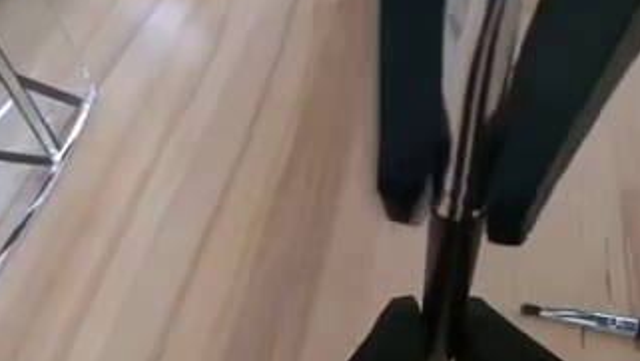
**Question:** The ferrule located at <481, 24> is how far from the camera?
**Answer:** 6.6 centimeters

**Question:** Which has the lower depth value, pixel <294, 128> or pixel <421, 322>?
**Answer:** pixel <421, 322>

**Question:** Depth estimate for pixel <114, 138>, please.
**Answer:** 31.8 centimeters

**Question:** Camera distance of pixel <248, 236>?
**Answer:** 25.6 centimeters

**Question:** Pixel <595, 250> and pixel <152, 146>: which is further from the camera?
**Answer:** pixel <152, 146>

**Question:** i need the depth for pixel <162, 82>
**Answer:** 34.8 centimeters

